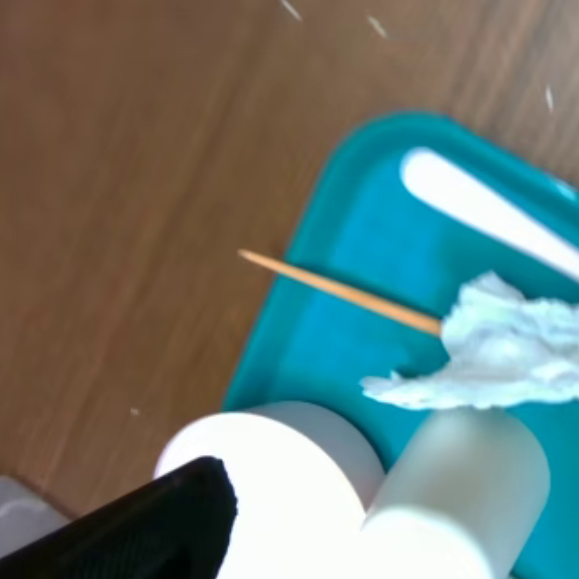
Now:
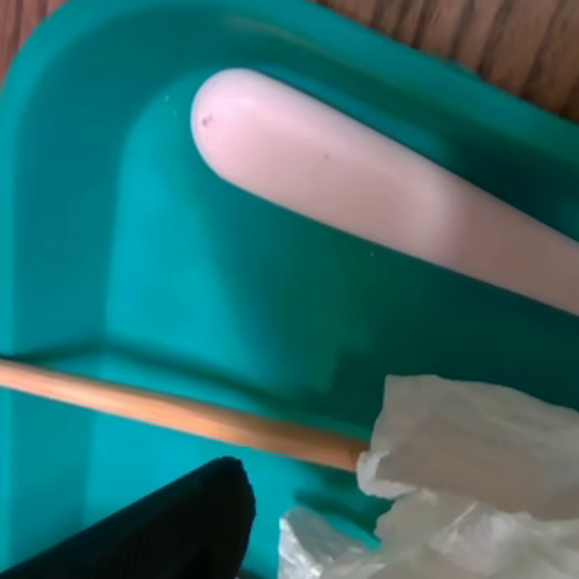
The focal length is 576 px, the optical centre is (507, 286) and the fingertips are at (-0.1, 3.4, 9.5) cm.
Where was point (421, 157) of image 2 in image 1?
[493, 192]
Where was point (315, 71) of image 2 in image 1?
[456, 152]
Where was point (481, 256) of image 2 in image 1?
[512, 234]
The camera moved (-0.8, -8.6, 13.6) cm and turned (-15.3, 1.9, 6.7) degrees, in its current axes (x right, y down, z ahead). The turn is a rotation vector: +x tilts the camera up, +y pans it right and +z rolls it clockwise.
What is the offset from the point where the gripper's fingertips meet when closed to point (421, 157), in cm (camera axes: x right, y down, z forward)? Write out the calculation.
Same point in image 1: (493, 192)
Lens distortion: small
Without the rotation = (493, 192) rotated by (15.3, -1.9, -6.7) degrees = (450, 26)
Shift in y = 26 - 157 = -131 px
Pixels from centre = 26 - 286 = -260 px
Depth = (focal length * move down - pixels from centre * move ahead) / shift = (576 * (-8.6) - (-260) * 13.6) / (-131) = (-4953.6 - (-3536)) / (-131) = -1417.6 / (-131) = 10.8 cm
Right of the camera = (x - centre x) * depth / focal length = (421 - 507) * 10.8 / 576 = -1.6 cm
Down from the camera = (y - centre y) * depth / focal length = (157 - 286) * 10.8 / 576 = -2.4 cm
Offset = (right, down, depth) - fingertips = (-1.6, -2.4, 10.8) - (-0.1, 3.4, 9.5) = (-1.5, -5.8, 1.3) cm
If I closed now, would that point be between the fingertips? no
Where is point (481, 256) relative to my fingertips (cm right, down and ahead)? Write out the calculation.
Same point in image 1: (512, 234)
Lens distortion: small
Without the rotation = (512, 234) rotated by (15.3, -1.9, -6.7) degrees = (477, 72)
Shift in y = 72 - 256 = -184 px
Pixels from centre = 72 - 286 = -214 px
Depth = (focal length * move down - pixels from centre * move ahead) / shift = (576 * (-8.6) - (-214) * 13.6) / (-184) = (-4953.6 - (-2910.4)) / (-184) = -2043.2 / (-184) = 11.1 cm
Right of the camera = (x - centre x) * depth / focal length = (481 - 507) * 11.1 / 576 = -0.5 cm
Down from the camera = (y - centre y) * depth / focal length = (256 - 286) * 11.1 / 576 = -0.6 cm
Offset = (right, down, depth) - fingertips = (-0.5, -0.6, 11.1) - (-0.1, 3.4, 9.5) = (-0.4, -4.0, 1.6) cm
If I closed now, would that point be between the fingertips? no
